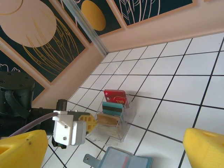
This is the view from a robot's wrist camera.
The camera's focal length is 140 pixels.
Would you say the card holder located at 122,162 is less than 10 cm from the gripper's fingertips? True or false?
False.
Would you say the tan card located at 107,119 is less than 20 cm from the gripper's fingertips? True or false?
False.
